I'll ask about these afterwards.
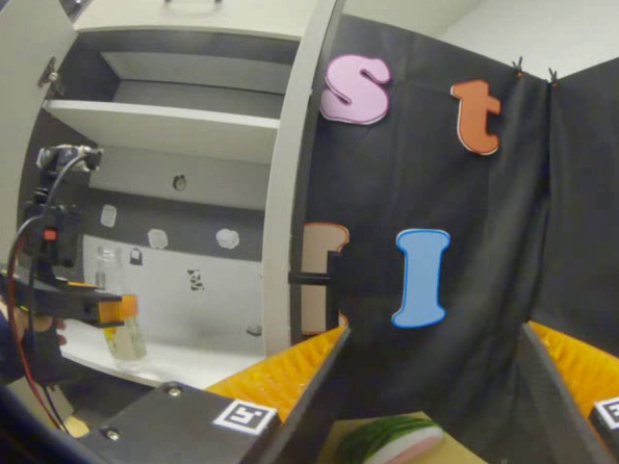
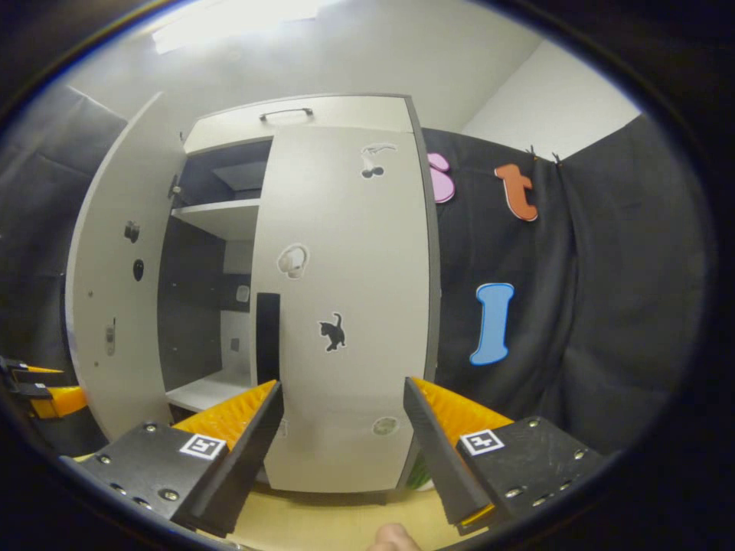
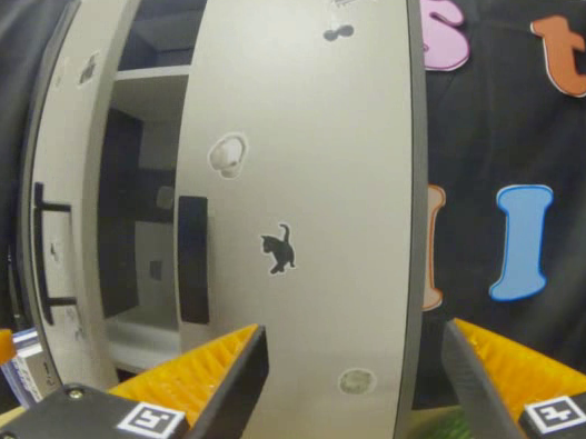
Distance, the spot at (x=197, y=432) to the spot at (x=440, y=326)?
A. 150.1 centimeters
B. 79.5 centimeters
B.
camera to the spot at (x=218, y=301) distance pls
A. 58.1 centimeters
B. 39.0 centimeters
B.
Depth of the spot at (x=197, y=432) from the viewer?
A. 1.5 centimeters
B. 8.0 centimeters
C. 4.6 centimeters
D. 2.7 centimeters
B.
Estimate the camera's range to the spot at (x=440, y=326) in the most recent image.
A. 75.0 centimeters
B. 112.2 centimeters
A.
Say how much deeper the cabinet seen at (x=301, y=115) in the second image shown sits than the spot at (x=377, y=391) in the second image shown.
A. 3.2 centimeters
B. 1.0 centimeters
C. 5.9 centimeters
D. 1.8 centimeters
C.
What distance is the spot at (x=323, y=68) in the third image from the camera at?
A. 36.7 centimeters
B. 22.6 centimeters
A.
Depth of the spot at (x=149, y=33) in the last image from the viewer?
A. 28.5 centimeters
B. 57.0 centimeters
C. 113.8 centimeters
B.
